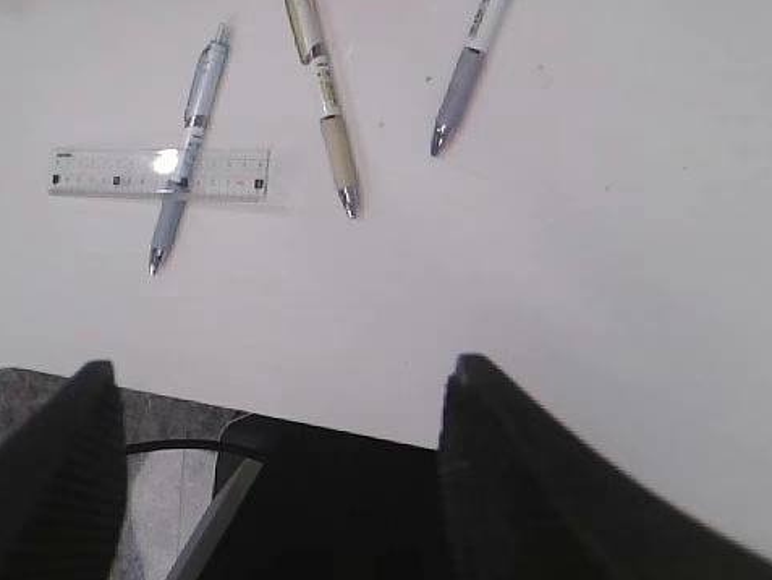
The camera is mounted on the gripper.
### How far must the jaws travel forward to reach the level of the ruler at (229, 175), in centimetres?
31.0 cm

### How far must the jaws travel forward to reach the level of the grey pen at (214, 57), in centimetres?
35.3 cm

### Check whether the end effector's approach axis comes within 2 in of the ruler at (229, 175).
nope

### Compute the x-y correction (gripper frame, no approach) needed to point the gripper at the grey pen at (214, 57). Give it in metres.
left 0.029 m and down 0.033 m

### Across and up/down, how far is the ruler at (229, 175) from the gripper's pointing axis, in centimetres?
left 2.1 cm and down 8.9 cm

